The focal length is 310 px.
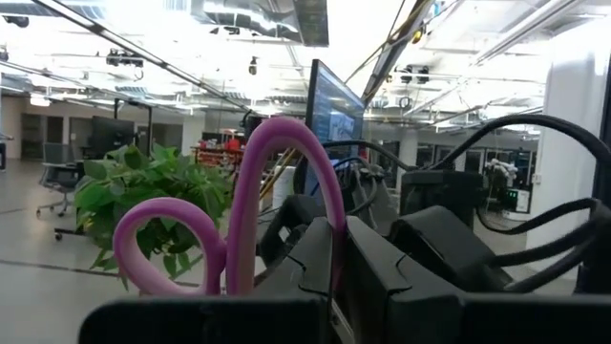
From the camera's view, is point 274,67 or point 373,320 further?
point 274,67

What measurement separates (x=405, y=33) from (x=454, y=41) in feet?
5.714

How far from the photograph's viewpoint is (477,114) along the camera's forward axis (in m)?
4.999

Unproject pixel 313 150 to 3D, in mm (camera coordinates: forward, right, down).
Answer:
(95, 2, -7)

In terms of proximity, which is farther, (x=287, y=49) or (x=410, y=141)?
(x=410, y=141)

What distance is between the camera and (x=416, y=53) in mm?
4526

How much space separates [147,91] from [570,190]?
5.995 metres

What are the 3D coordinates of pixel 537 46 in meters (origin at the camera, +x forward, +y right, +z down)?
(3.940, 2.960, -1.657)

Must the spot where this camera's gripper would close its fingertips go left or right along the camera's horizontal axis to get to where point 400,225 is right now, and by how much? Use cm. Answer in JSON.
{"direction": "right", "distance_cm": 4.2}

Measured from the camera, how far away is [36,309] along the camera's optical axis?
2.298 meters

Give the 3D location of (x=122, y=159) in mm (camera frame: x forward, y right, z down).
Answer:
(396, -239, -20)

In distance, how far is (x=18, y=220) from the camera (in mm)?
4248

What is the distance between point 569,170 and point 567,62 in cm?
120.7

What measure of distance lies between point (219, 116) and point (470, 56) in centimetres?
403.1

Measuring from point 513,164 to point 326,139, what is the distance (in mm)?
5286

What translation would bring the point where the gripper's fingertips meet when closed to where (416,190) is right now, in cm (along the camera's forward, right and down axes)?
(13.1, 7.4, -0.7)

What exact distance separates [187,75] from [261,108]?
4.231ft

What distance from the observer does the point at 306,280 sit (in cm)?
6.3

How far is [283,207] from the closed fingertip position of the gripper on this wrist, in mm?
119

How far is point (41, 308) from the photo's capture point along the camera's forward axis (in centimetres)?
230.5

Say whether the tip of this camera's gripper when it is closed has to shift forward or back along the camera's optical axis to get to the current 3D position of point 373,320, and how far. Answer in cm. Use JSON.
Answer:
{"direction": "back", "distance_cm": 4.1}

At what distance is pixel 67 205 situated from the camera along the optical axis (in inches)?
195.74

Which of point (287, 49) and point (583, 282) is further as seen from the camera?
point (287, 49)

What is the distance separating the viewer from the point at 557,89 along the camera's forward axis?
11.308 feet

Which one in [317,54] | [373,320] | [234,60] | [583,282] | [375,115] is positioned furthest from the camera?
[375,115]

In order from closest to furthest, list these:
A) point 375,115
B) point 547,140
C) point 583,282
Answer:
point 583,282, point 547,140, point 375,115

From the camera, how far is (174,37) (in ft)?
13.858
